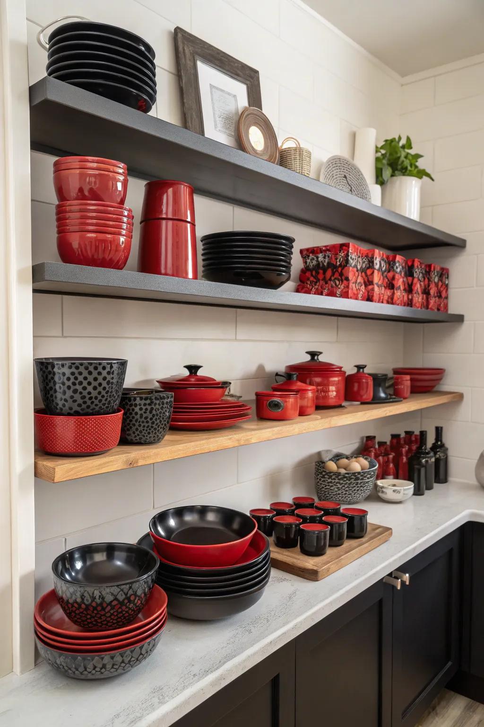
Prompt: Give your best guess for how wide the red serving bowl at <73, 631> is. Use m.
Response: 0.24 m

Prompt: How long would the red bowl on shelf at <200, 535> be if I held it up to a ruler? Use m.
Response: 0.22 m

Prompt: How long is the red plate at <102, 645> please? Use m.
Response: 0.20 m

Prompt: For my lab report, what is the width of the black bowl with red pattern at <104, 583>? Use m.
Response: 0.18 m

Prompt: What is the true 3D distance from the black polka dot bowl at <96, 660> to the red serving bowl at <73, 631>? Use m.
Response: 0.09 m

